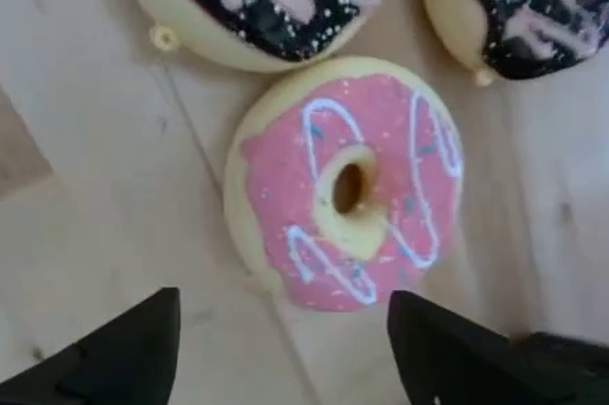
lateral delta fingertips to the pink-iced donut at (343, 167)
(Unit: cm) right by 2.1cm
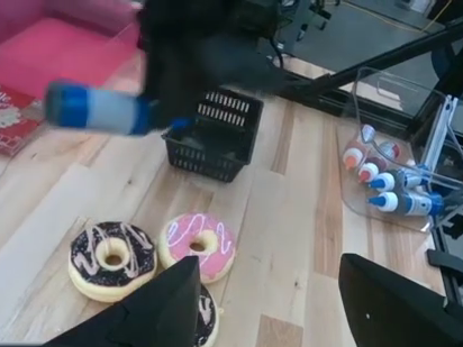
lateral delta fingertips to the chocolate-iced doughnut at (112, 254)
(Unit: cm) left by 13.6cm
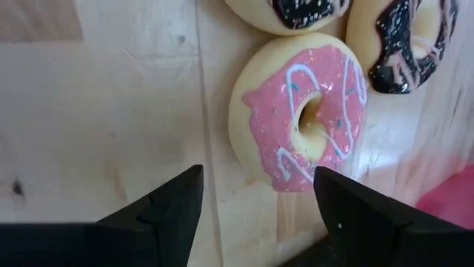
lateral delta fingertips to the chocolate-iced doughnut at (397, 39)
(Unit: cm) right by 7.5cm
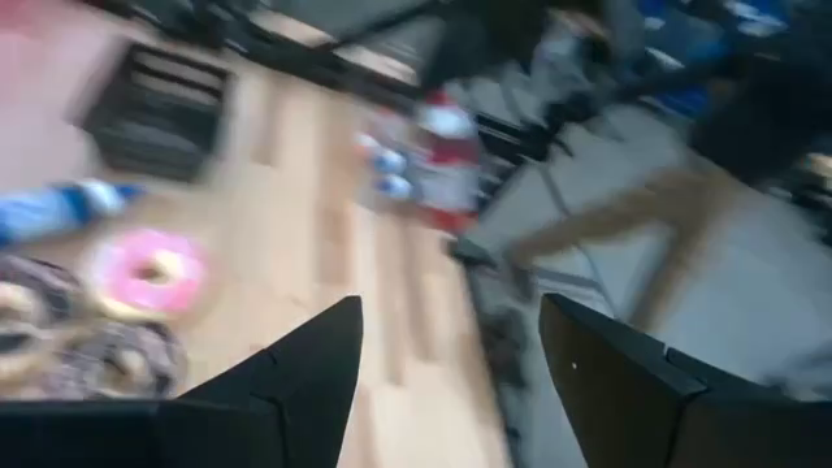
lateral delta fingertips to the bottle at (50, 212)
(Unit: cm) left by 28.9cm
